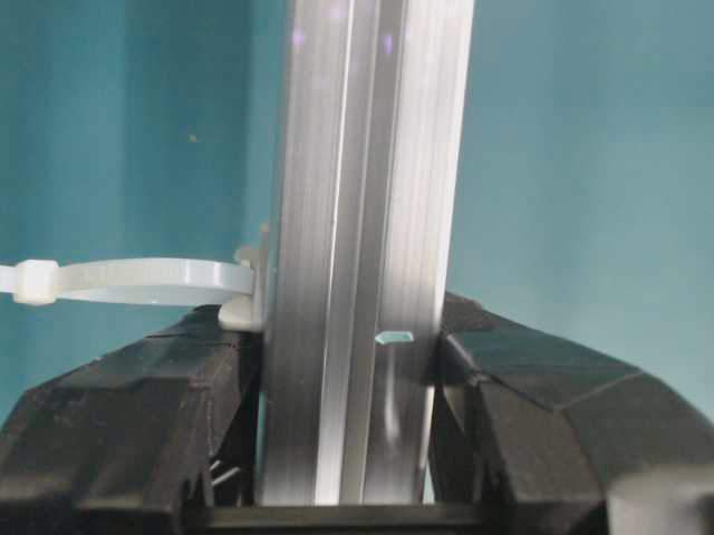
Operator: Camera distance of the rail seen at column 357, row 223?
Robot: 4.3 inches.
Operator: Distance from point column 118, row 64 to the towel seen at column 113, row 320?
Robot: No towel in this image.
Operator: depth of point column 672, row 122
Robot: 11.6 inches.
